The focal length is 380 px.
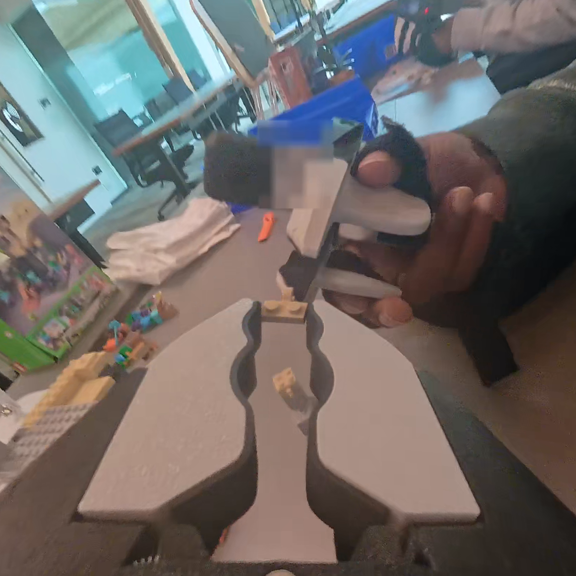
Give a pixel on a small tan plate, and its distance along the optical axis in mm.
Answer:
(284, 315), 131 mm

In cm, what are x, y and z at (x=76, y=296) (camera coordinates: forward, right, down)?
(62.6, -34.7, 2.1)

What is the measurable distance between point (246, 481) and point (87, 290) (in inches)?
26.34

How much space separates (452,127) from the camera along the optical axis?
2.052 ft

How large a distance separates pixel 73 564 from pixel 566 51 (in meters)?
1.036

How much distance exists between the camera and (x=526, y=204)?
252 mm

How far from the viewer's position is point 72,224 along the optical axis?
208.3cm

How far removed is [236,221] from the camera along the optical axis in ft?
2.333

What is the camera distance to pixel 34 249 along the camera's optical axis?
595 mm

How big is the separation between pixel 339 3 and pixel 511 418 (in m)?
5.939

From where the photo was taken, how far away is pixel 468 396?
238mm

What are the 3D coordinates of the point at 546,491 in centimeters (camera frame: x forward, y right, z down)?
(6.4, 4.6, 3.7)

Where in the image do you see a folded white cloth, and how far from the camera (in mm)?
(171, 239), 652 mm

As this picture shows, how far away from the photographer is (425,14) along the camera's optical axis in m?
0.985

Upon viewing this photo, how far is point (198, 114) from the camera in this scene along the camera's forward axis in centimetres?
349.6

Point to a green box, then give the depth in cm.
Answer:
(29, 271), 57.5 cm

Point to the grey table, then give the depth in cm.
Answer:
[571, 444], 19.1 cm

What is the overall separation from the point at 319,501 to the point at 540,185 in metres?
0.260
